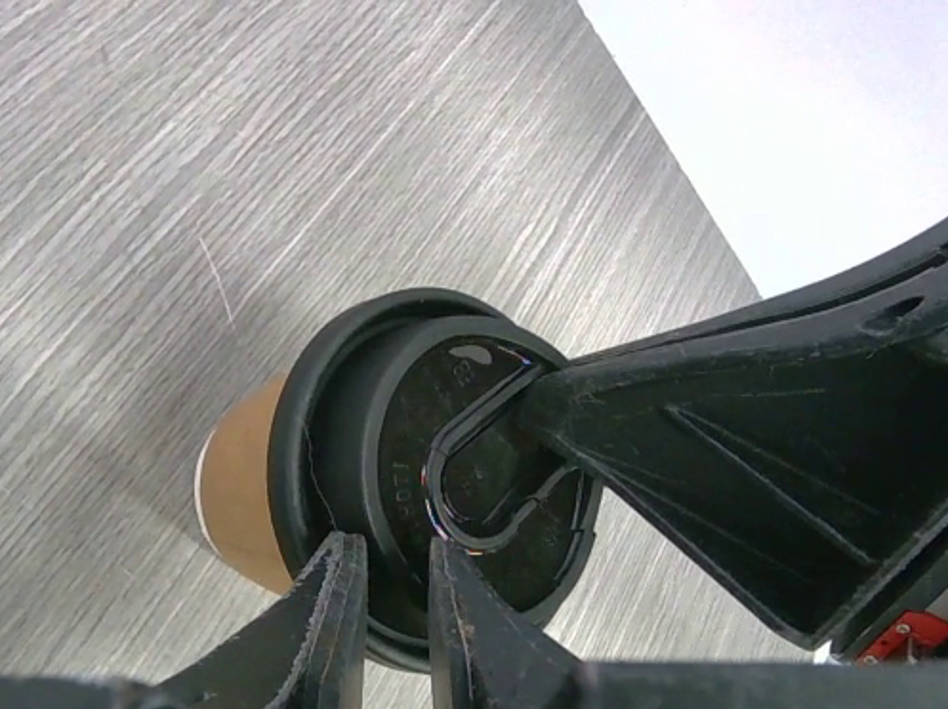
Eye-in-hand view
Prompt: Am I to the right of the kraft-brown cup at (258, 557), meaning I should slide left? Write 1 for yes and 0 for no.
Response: 1

